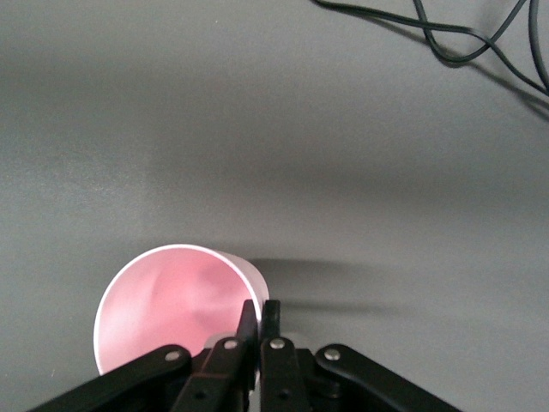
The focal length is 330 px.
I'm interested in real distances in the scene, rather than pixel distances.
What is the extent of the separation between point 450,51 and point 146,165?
0.800ft

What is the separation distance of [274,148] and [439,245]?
0.460 ft

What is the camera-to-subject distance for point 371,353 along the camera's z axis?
9.48 inches

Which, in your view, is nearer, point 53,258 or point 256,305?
point 256,305

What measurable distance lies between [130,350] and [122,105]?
18.2 centimetres

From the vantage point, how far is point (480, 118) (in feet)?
0.794

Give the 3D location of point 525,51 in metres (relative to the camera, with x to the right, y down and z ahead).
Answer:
(0.182, -0.114, 0.242)

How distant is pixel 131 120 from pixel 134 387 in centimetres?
21.0

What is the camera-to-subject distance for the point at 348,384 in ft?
0.320

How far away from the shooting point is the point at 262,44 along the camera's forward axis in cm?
25.1

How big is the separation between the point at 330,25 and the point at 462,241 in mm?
188

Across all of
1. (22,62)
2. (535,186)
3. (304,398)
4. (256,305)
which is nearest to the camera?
(304,398)

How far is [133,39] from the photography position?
0.839 ft

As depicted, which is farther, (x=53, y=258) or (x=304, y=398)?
(x=53, y=258)

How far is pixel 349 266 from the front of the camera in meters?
0.243

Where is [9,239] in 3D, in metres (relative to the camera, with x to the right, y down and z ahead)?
(-0.209, 0.025, 0.256)

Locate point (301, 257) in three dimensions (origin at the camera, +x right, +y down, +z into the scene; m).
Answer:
(0.018, 0.037, 0.245)

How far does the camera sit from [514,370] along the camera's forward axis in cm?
23.5

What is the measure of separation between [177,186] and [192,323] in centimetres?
10.1

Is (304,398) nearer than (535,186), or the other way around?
(304,398)

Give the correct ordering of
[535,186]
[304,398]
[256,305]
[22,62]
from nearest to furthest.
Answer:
[304,398]
[256,305]
[535,186]
[22,62]

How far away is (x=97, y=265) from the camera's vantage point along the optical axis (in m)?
0.252

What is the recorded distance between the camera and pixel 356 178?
24.5 cm
